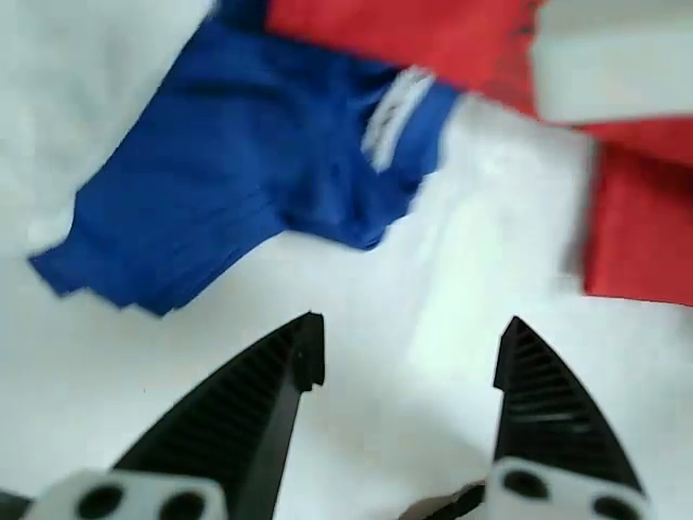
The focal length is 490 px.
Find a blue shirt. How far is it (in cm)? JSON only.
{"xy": [227, 173], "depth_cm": 18.4}
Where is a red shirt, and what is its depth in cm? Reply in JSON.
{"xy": [639, 217], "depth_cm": 20.0}
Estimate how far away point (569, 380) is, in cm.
10.1
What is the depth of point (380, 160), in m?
0.19
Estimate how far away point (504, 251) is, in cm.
21.5
